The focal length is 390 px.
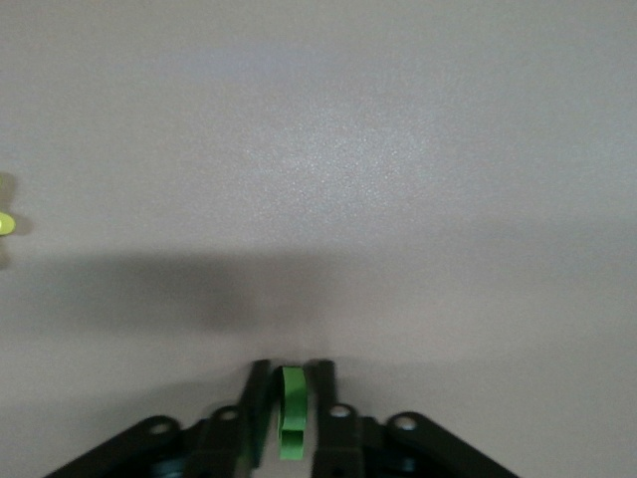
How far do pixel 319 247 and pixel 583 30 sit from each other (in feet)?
0.472

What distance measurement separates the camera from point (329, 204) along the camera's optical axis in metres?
0.152

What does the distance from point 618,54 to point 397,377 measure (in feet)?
0.546

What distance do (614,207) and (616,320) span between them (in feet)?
0.164

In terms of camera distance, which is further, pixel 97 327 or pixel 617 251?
pixel 617 251

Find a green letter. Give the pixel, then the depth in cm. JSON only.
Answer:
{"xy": [292, 407], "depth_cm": 13.4}

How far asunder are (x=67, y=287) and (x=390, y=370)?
12.9cm

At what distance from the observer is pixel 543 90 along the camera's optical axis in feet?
0.525

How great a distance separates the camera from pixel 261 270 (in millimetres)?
150

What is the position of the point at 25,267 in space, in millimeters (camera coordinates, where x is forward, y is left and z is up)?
(139, 108, -10)

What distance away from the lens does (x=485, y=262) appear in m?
0.161

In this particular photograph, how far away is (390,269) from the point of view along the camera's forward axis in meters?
0.156

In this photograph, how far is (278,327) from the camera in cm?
15.2

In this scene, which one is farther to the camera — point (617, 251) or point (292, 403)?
point (617, 251)

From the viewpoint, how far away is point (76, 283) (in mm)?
142

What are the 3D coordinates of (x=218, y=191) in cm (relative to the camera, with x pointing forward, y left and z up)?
(14.6, 3.9, 1.9)

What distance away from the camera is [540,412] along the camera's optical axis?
0.550 feet
